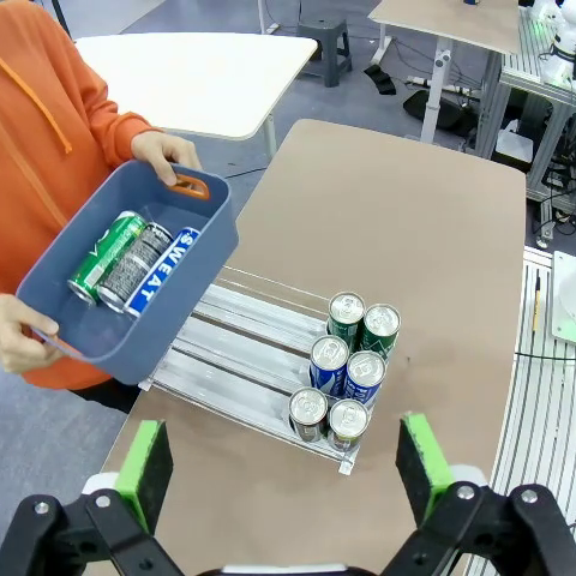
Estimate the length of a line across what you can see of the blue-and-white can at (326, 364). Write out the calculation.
True size: about 4.8 cm
Opposite edges: (310, 362), (346, 368)
Apparent size = sqrt((346 - 310)^2 + (368 - 362)^2) = 36 px
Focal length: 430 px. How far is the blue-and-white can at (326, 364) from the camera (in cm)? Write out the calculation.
Depth = focal length * true size / apparent size = 430 * 4.8 / 36 = 57.3 cm
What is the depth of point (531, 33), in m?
1.632
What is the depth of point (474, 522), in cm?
9.1
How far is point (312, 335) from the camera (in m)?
0.735
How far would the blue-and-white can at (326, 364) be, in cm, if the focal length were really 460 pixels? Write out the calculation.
Depth = focal length * true size / apparent size = 460 * 4.8 / 36 = 61.3 cm
